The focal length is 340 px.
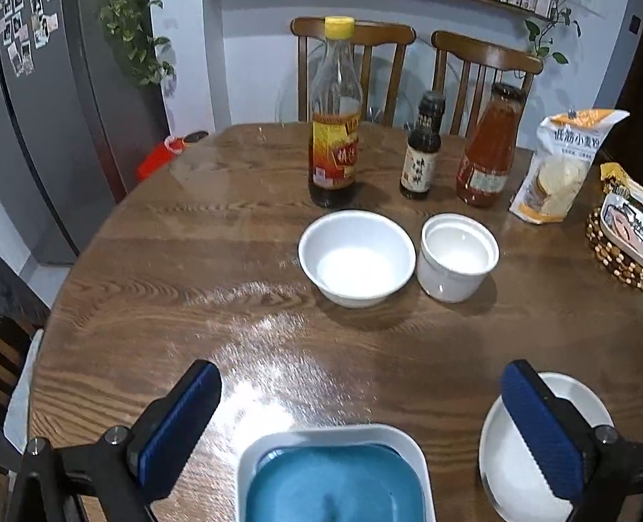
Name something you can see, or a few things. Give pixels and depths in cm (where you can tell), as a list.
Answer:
- blue square plate (337, 512): 20.0 cm
- small bowl (357, 257): 37.3 cm
- tabletop (198, 260): 38.7 cm
- cup (456, 257)
- tall bottle (334, 118): 34.5 cm

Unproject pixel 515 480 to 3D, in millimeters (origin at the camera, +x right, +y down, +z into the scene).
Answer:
(160, 190, 206)

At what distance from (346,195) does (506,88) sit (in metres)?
0.255

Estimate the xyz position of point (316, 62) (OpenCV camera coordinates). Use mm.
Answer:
(-40, -774, 1151)

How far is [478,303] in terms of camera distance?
34.2cm

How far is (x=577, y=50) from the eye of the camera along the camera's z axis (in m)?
0.927

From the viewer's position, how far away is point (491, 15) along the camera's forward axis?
939 mm

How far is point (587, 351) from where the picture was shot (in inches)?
11.36

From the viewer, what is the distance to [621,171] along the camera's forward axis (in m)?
0.502

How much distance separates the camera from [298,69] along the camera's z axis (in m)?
1.075

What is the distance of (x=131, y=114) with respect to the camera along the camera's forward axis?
3.456 ft

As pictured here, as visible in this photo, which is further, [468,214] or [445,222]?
[468,214]

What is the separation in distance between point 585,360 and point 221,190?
20.98 inches

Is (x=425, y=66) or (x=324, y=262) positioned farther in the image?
(x=425, y=66)

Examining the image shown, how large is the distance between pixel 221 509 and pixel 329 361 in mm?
169

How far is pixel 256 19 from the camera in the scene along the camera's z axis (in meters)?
1.080

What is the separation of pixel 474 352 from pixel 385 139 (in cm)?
42.2
